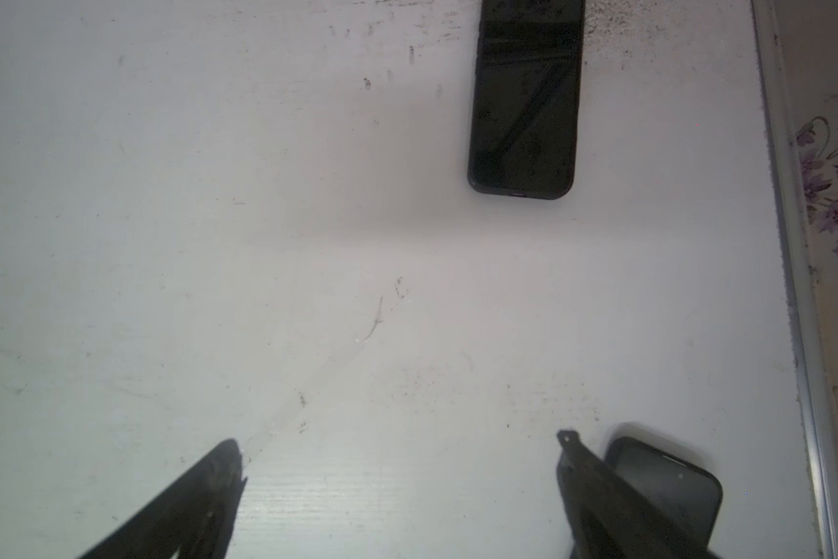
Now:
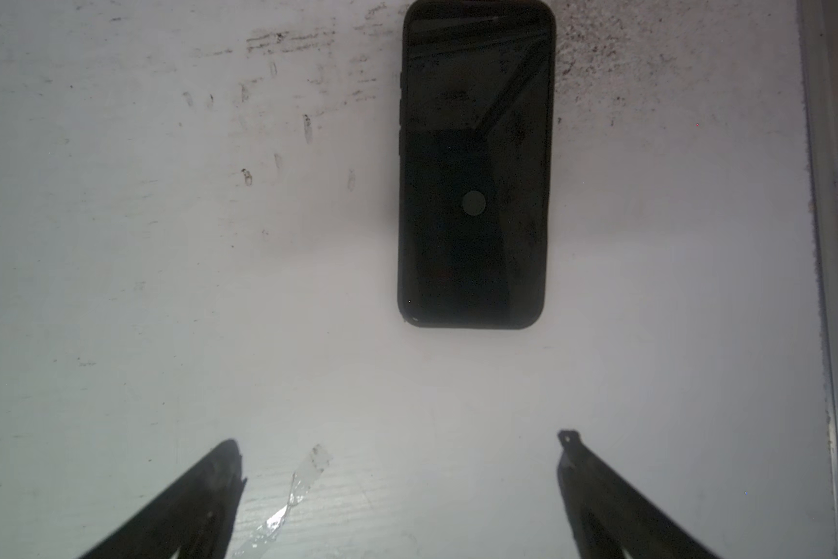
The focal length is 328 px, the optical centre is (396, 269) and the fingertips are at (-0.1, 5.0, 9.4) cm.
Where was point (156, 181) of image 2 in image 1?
[304, 82]
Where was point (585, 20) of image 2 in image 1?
[604, 0]
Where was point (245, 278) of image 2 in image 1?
[358, 151]
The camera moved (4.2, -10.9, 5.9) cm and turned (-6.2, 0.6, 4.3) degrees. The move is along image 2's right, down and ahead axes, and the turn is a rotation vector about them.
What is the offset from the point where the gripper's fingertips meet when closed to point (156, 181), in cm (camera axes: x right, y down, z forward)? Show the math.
Match in image 1: (304, 82)
Lens distortion: small, but non-square pixels can throw off triangulation
Estimated depth ~ 16.9 cm
Right of the camera ~ -12.5 cm
Down from the camera ~ -4.3 cm
From the fingertips = (right, down, depth) - fingertips = (-12.5, -4.3, 16.9) - (-0.1, 5.0, 9.4) = (-12.4, -9.3, 7.5) cm
Between the fingers? no
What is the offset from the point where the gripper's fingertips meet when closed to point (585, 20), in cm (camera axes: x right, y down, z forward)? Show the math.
Match in image 1: (604, 0)
Lens distortion: small, but non-square pixels can throw off triangulation
Estimated depth ~ 17.0 cm
Right of the camera ~ 9.8 cm
Down from the camera ~ -12.1 cm
From the fingertips = (right, down, depth) - fingertips = (9.8, -12.1, 17.0) - (-0.1, 5.0, 9.4) = (9.9, -17.1, 7.6) cm
Between the fingers? no
